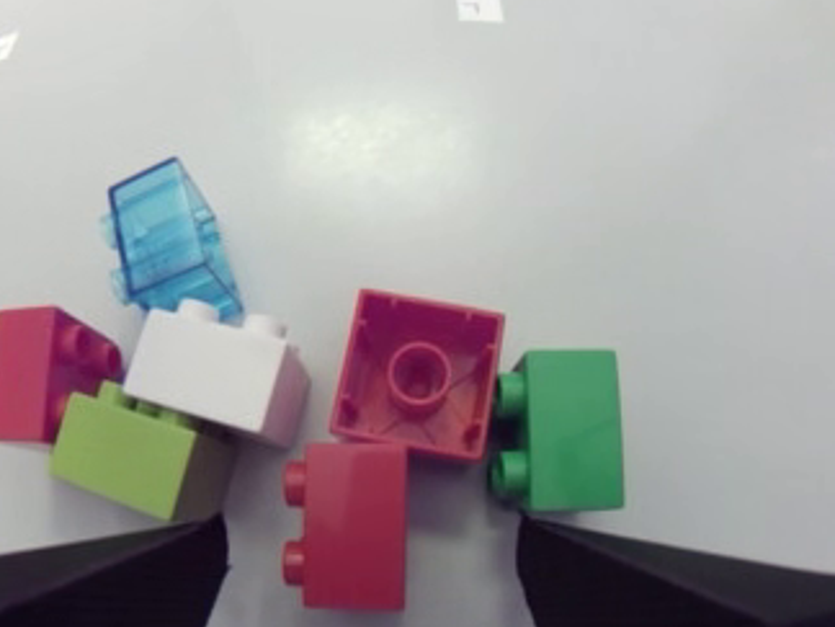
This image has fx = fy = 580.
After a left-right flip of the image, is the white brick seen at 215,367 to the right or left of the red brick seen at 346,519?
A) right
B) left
A)
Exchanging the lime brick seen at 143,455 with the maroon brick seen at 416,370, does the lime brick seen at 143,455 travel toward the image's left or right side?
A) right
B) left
A)
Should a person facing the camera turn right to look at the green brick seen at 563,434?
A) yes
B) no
B)
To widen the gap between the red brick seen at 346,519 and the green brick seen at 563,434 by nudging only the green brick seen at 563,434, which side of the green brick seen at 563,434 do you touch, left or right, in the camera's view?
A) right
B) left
B)
